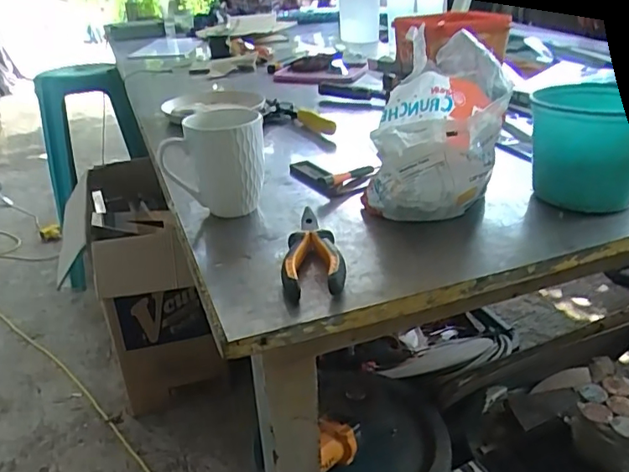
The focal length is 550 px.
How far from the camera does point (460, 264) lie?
19.49 inches

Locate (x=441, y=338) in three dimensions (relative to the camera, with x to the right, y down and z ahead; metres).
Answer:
(0.324, 0.260, 1.410)

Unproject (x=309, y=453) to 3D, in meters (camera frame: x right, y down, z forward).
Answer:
(-0.005, 0.218, 0.553)

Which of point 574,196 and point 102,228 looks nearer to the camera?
point 574,196

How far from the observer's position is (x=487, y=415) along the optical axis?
92.0 cm

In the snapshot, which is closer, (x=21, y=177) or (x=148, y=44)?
(x=148, y=44)

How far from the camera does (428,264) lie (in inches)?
19.47

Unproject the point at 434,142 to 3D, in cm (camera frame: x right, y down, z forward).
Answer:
(11.1, -8.6, 50.9)

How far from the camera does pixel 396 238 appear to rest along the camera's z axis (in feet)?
1.797

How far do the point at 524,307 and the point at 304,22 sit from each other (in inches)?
50.23

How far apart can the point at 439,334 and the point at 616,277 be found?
2.654 feet

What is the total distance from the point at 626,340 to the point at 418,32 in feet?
3.585

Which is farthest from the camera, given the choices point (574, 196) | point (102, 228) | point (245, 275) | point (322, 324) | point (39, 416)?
point (39, 416)

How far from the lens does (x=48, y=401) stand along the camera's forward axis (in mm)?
1441

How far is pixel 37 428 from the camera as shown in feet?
4.418

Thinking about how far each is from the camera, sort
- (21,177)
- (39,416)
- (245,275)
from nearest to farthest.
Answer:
(245,275) < (39,416) < (21,177)

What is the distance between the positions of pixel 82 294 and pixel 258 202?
1413 mm

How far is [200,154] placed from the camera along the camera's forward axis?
1.860ft

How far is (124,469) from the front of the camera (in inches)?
48.55

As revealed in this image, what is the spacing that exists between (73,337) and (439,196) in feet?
4.795

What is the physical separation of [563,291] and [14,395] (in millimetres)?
1645

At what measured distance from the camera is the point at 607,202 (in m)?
0.568

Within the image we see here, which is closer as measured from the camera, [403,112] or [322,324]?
[322,324]
